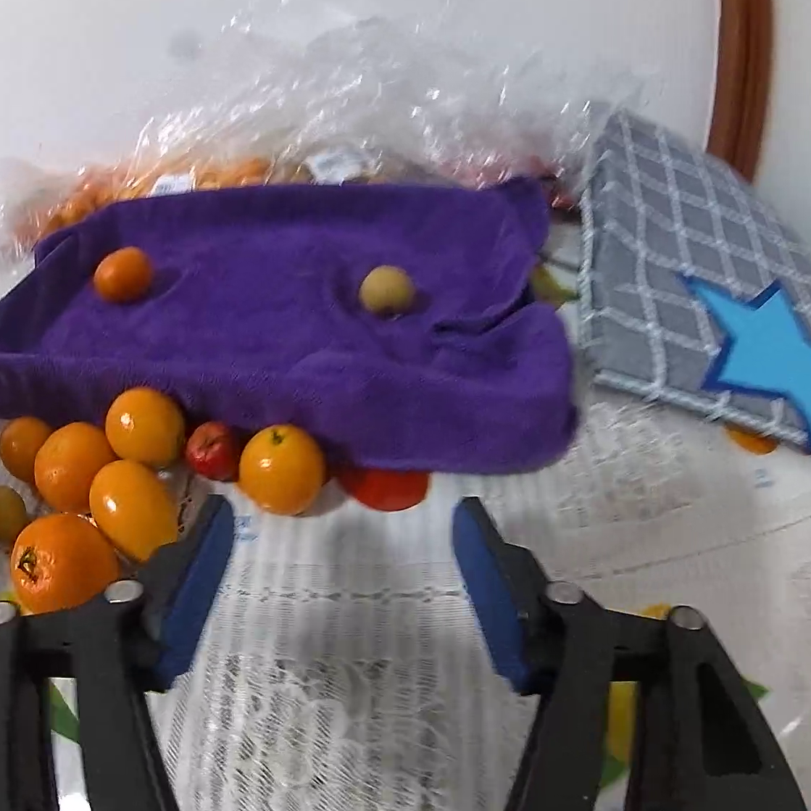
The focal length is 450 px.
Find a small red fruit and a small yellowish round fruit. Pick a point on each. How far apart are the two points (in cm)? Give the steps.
Small red fruit: pixel (213, 450), depth ≈ 16.7 cm
Small yellowish round fruit: pixel (386, 288), depth ≈ 22.4 cm
Offset across the image ≈ 10.4 cm
Depth offset = 22.4 − 16.7 = 5.7 cm
Distance = √(offset across the image² + depth offset²) = √(10.4² + 5.7²) = 11.9 cm
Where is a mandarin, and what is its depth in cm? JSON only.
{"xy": [124, 275], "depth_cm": 25.6}
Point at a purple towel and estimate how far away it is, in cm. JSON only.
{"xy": [277, 333], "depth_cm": 23.3}
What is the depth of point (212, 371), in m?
0.168
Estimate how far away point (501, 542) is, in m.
0.091
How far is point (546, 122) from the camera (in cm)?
26.5
